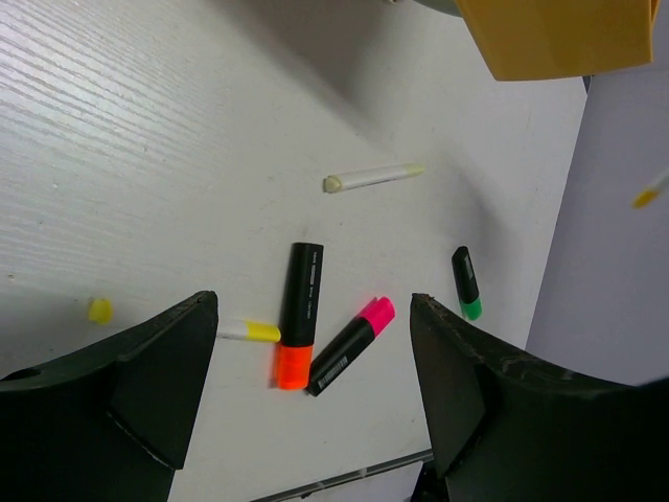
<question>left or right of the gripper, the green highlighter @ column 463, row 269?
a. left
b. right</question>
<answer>b. right</answer>
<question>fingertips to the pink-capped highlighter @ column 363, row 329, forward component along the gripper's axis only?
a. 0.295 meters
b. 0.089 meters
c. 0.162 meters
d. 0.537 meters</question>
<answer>b. 0.089 meters</answer>
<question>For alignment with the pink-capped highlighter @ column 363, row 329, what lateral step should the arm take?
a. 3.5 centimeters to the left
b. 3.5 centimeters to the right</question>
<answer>b. 3.5 centimeters to the right</answer>
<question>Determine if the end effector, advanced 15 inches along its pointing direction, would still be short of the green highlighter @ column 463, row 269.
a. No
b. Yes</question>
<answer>a. No</answer>
